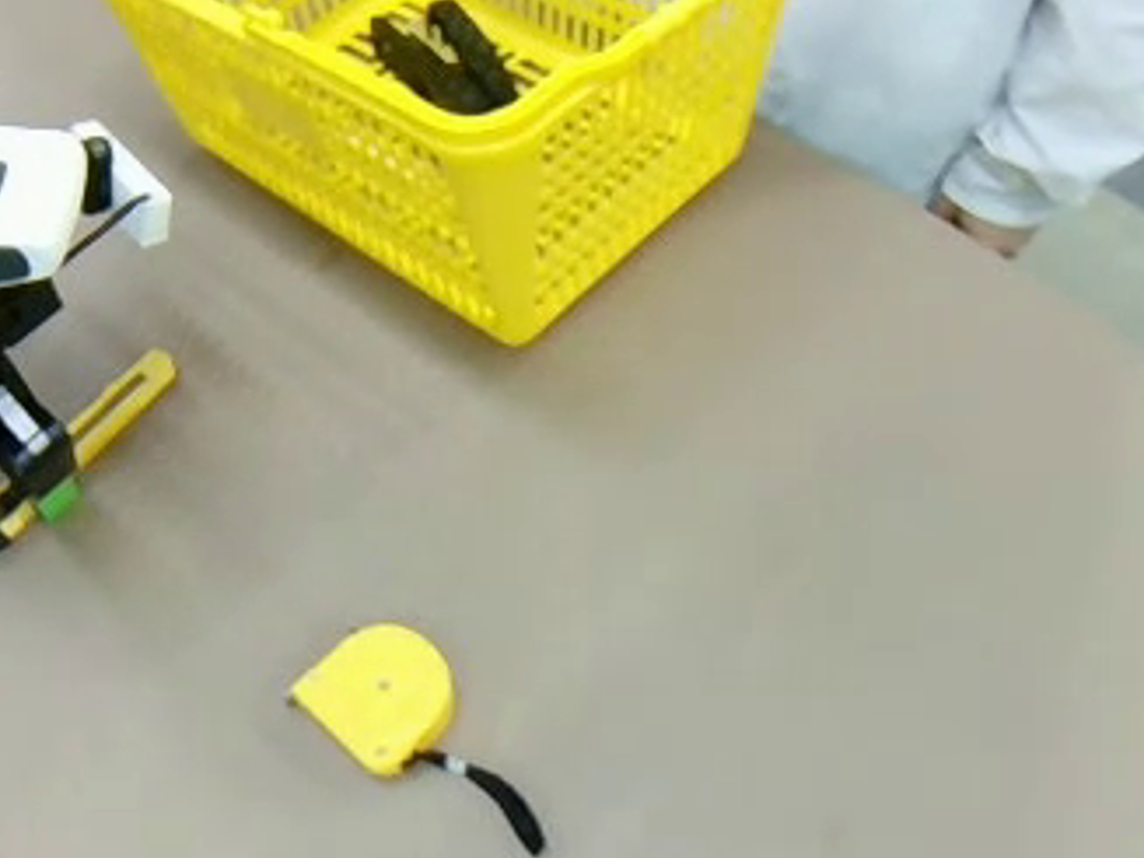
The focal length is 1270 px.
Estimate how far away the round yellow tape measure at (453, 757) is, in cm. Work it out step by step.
Real size ~ 12.4 cm
Edge pixels: (337, 647), (545, 844)
Size in pixels = sqrt((545 - 337)**2 + (844 - 647)**2) = 286 px
Depth = focal length * real size / size in pixels = 1270 * 12.4 / 286 = 55.1 cm
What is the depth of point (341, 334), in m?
0.647
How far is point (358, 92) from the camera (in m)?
0.469
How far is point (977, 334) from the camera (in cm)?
63.0
